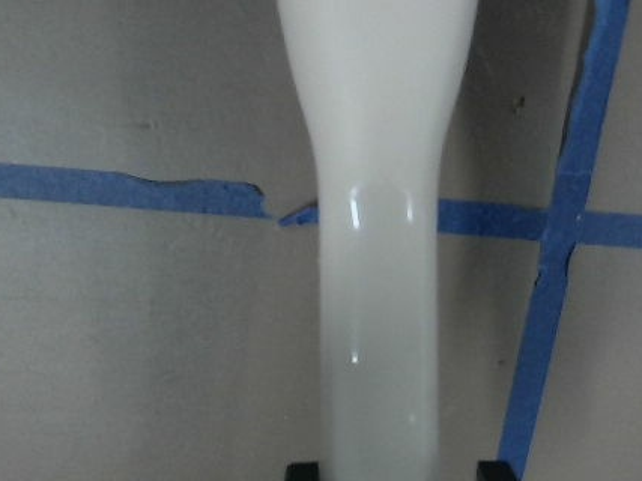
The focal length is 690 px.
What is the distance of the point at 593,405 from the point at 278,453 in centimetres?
10.1

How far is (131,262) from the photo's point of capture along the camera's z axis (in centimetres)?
20.2

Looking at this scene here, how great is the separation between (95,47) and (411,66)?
87mm

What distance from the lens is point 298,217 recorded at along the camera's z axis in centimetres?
19.3

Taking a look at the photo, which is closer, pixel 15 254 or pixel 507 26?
pixel 507 26

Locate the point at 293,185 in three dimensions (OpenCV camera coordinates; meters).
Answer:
(-0.007, -0.015, 0.191)

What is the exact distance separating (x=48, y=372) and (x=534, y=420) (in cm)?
15.2

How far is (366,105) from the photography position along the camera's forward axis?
0.451 ft

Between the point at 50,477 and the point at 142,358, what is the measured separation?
2.29 inches

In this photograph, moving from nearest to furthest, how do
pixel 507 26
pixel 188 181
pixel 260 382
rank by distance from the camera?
1. pixel 507 26
2. pixel 188 181
3. pixel 260 382

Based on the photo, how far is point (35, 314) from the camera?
0.21 meters

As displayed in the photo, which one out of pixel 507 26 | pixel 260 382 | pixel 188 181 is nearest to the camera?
pixel 507 26

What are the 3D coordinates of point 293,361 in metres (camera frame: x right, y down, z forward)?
(-0.008, 0.037, 0.212)

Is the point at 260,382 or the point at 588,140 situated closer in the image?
the point at 588,140

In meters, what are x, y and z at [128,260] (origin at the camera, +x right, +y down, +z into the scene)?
(-0.055, 0.006, 0.202)

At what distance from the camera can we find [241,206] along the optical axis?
19.4 centimetres

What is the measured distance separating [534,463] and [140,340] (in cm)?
13.1

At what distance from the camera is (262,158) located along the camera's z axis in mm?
188

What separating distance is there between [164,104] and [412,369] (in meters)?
0.10

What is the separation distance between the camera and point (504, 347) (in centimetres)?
20.7

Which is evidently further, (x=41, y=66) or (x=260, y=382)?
(x=260, y=382)

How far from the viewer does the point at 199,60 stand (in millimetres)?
179

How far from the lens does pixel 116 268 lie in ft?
0.66
